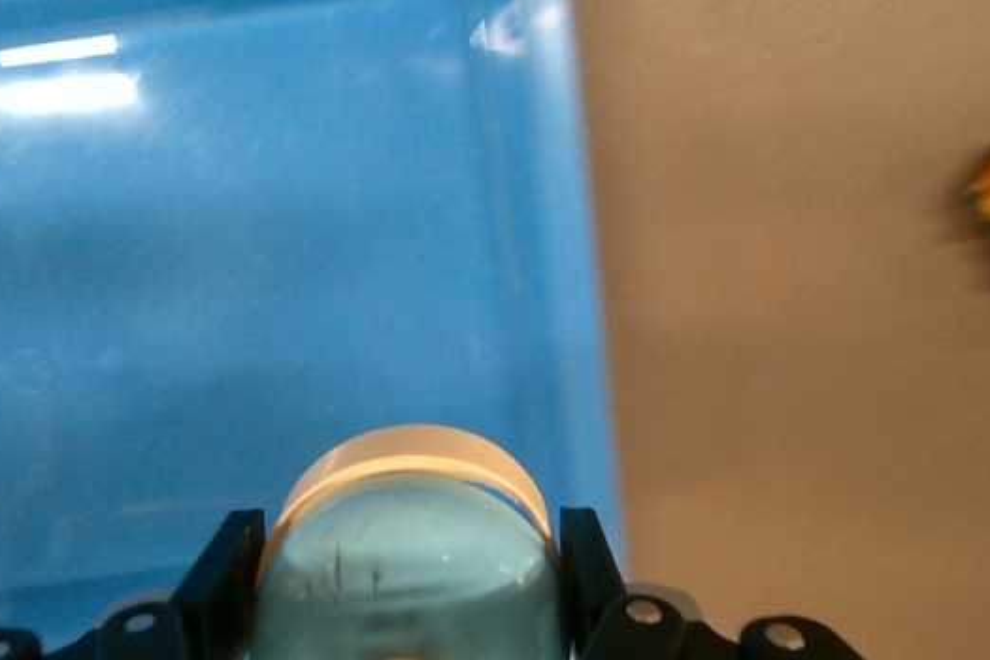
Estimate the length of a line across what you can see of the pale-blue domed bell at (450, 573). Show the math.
Real span: about 5.6 cm
Edge pixels: (257, 573), (559, 573)
Span in pixels = 559 - 257 = 302 px
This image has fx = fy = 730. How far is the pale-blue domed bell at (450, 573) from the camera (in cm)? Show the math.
Distance from the camera = focal length * real span / span in pixels = 730 * 5.6 / 302 = 13.5 cm
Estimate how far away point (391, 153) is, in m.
0.241
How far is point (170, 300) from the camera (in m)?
0.249
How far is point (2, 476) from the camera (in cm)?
26.0
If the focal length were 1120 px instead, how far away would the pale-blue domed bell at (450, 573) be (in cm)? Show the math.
Distance from the camera = focal length * real span / span in pixels = 1120 * 5.6 / 302 = 20.8 cm
